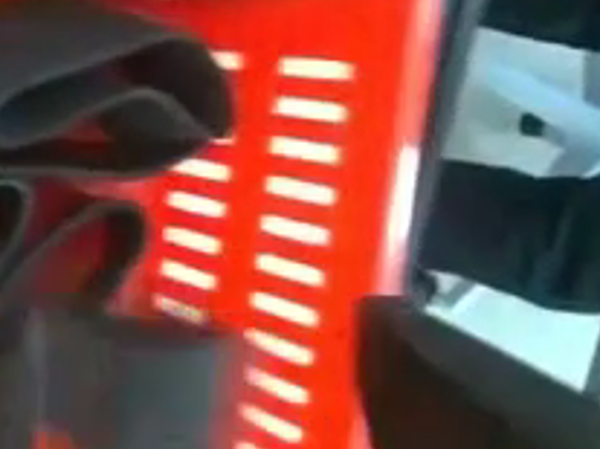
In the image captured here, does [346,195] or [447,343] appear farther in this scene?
[346,195]

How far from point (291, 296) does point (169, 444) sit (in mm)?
33

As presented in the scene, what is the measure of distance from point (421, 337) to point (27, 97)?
71 mm

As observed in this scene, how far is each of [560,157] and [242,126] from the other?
1.238 m

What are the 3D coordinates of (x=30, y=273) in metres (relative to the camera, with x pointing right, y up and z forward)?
(-0.047, -0.009, 0.159)

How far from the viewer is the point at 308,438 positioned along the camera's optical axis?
167 mm

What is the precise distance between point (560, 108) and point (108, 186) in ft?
3.941

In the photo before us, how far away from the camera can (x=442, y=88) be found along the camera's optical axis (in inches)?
9.26

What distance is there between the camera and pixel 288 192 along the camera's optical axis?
0.168m

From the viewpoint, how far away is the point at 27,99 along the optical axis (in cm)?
13.5

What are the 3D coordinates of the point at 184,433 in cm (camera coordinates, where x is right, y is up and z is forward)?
(-2.0, -3.5, 15.8)

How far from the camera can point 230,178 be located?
6.93 inches

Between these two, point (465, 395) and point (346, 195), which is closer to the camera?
point (465, 395)

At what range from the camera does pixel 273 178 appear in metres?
0.170

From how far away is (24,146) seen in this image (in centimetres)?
14.4

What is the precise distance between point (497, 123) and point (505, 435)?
1.260m

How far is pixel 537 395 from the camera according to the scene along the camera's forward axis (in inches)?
3.30

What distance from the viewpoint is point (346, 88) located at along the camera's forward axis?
0.160m

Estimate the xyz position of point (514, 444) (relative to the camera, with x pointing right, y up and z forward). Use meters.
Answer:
(0.016, -0.017, 0.078)

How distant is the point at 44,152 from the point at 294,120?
4.5cm
